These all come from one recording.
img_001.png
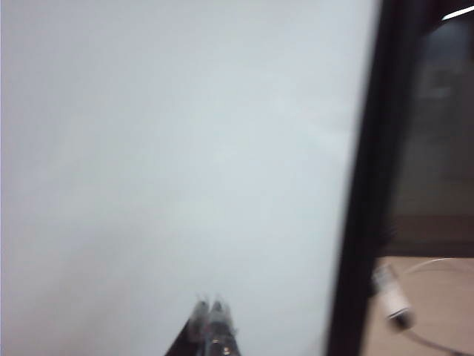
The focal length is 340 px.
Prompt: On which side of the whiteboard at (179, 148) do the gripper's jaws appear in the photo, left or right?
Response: Right.

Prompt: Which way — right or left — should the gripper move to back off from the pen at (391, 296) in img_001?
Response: Left.

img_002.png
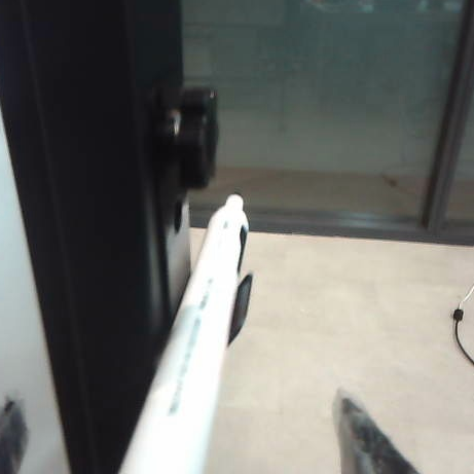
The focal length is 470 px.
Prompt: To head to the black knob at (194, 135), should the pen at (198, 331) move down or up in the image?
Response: Up.

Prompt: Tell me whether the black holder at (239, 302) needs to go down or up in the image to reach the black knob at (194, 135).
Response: Up.

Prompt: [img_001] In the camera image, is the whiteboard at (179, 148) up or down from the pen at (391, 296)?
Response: Up.

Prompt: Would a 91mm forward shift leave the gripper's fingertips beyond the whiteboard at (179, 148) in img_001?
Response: No.

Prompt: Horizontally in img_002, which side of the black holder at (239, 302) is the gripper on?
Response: Left.

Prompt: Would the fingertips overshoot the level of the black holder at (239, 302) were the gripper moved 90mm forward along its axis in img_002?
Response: Yes.

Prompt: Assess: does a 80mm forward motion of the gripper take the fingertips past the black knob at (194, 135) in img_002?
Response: Yes.

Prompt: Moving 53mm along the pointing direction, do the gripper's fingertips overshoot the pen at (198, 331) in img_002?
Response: Yes.

